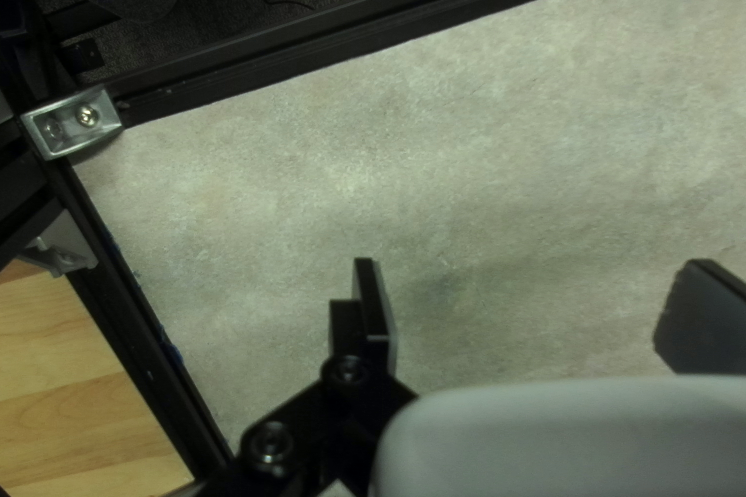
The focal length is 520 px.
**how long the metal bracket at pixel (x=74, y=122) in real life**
34 millimeters

